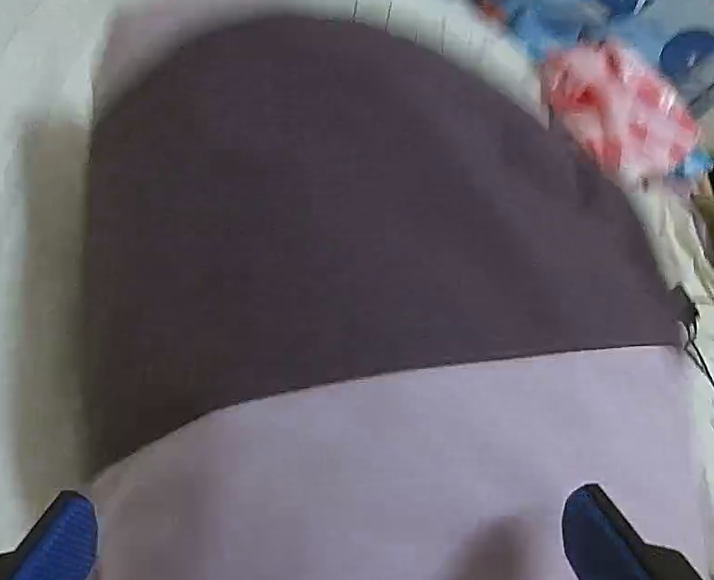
### which of the surface at <422, 416> and the surface at <56, 79> does the camera see from farther away
Answer in a sentence.
The more distant is the surface at <56, 79>.

### What distance separates the surface at <319, 557> from the camera? Tell me briefly.
10.1 cm.

### Guess how far the surface at <47, 150> is from the lens. Tell me briefly.
Roughly 28.0 cm from the viewpoint.

### How far does the camera sit from the surface at <65, 0>? Tell me briefly.
Roughly 37.9 cm.

### Please report the distance between the lens and the surface at <672, 31>. Tell me briefly.
Close to 107.8 cm.

